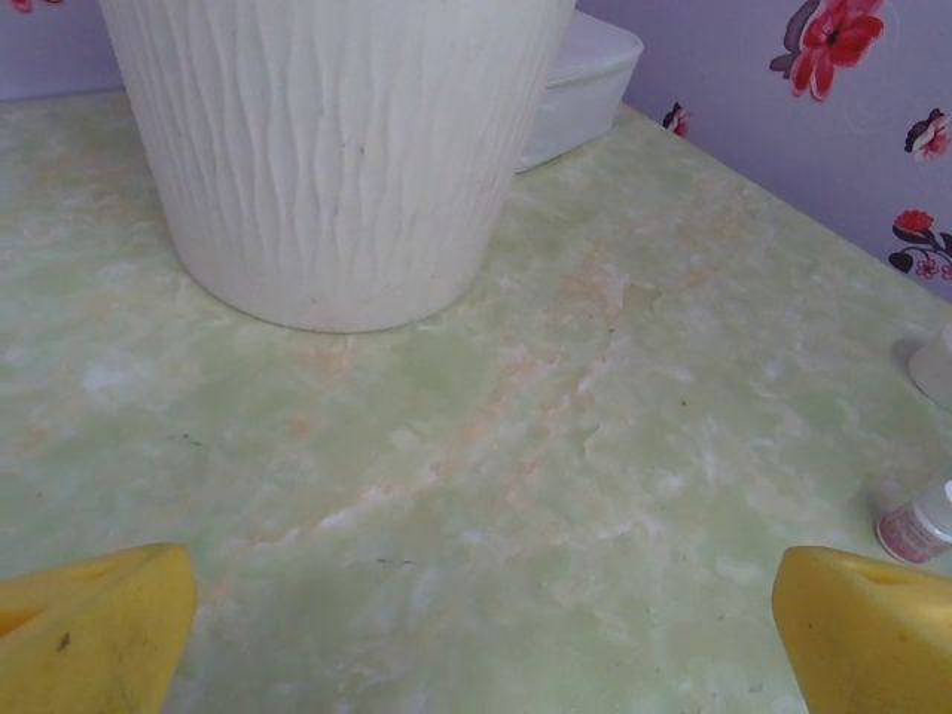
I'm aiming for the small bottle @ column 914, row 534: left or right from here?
Right
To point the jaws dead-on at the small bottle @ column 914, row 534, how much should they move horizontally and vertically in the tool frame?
Right by 237 millimetres; down by 169 millimetres
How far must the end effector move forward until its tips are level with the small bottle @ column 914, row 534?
167 millimetres
